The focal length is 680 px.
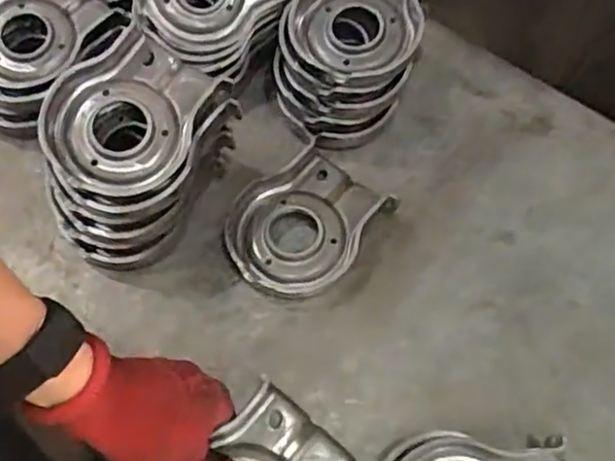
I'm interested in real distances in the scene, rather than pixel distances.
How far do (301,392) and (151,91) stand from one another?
24.2 centimetres

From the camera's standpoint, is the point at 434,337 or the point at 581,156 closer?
the point at 434,337

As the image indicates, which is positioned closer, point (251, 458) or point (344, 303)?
point (251, 458)

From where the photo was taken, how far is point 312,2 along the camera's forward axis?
554 mm

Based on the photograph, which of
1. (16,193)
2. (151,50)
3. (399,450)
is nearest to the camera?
(399,450)

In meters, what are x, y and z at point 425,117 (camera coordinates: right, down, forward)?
(0.104, -0.101, 0.607)

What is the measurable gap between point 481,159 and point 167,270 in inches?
11.14

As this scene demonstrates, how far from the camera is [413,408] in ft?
1.639

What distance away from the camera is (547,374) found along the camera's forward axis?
51.3cm

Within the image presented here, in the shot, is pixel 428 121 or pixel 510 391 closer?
pixel 510 391

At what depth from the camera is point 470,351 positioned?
519mm

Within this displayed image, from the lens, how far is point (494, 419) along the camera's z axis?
0.500m

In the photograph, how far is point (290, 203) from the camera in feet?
1.810

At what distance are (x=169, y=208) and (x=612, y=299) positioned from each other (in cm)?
34.3

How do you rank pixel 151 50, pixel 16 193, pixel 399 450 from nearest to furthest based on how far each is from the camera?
1. pixel 399 450
2. pixel 151 50
3. pixel 16 193

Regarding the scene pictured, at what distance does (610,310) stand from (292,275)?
24.3cm

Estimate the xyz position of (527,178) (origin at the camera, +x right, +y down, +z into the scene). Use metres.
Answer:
(0.184, -0.044, 0.585)

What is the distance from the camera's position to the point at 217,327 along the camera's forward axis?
515 mm

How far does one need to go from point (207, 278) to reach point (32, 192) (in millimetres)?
168

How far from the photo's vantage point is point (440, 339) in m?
0.520

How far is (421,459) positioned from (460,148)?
0.270 m

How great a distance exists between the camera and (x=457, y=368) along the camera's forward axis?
513 mm

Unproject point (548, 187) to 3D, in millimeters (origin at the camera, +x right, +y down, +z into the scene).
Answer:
(200, -37, 580)
